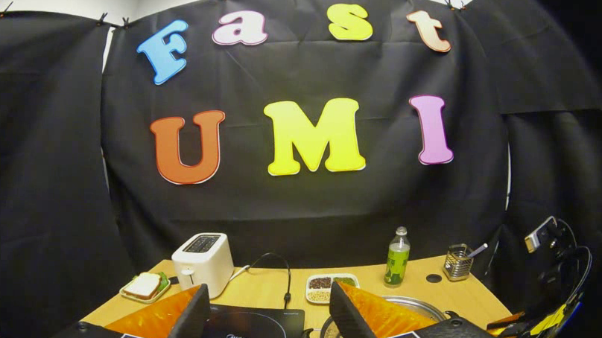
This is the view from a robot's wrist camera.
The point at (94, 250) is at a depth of 62 cm.
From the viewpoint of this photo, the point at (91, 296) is 52 cm away.
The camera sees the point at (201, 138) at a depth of 79 cm.
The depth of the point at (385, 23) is 78 cm.
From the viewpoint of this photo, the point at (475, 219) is 78 cm away.
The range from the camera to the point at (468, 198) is 78 cm.
